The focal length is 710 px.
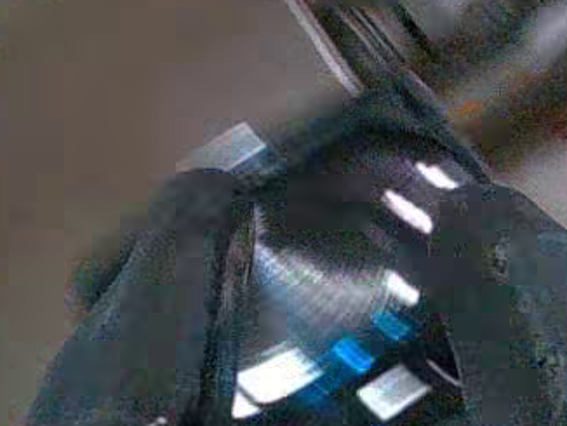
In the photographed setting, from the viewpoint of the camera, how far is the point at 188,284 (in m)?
0.071

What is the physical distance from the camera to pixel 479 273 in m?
0.079

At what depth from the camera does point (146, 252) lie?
0.249 ft

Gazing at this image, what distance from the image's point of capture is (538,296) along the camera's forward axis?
0.071 metres

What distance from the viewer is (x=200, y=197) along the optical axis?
3.30 inches

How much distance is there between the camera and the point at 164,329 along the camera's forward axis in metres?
0.067

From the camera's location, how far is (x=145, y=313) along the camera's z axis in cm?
6.8
